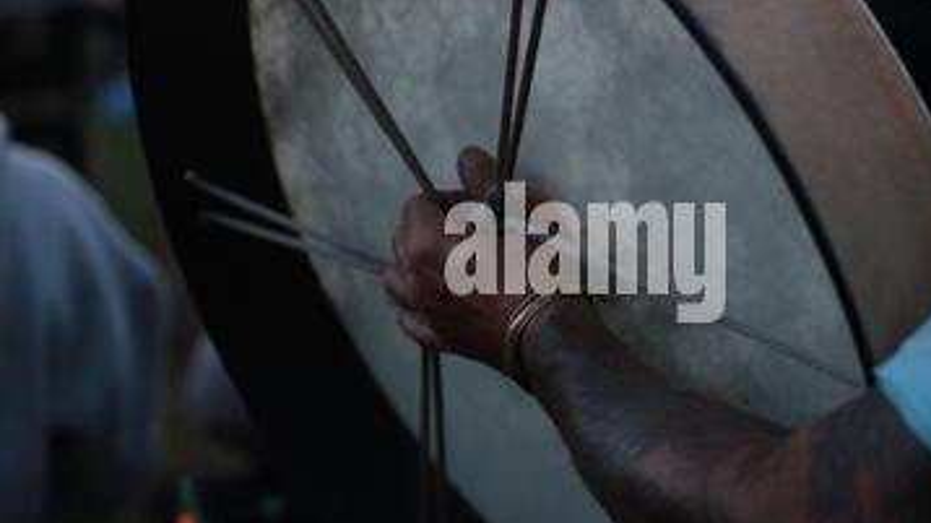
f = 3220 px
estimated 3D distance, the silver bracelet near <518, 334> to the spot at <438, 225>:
12 cm
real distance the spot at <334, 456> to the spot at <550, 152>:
49 cm
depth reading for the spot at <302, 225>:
267 cm
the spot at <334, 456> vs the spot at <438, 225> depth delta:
42 cm
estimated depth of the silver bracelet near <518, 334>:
229 cm
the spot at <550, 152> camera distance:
239 cm
